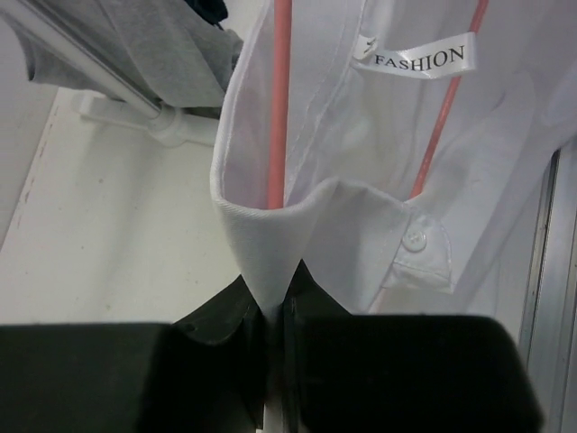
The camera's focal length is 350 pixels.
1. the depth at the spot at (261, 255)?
The spot at (261, 255) appears at a camera distance of 8.9 centimetres.
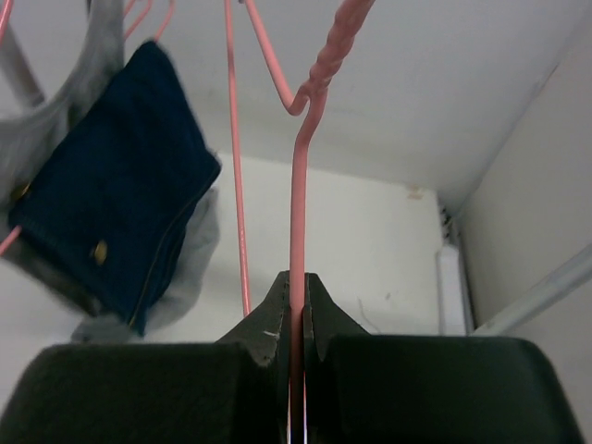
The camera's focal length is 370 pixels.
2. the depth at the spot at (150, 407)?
The spot at (150, 407) appears at a camera distance of 3.1 centimetres.
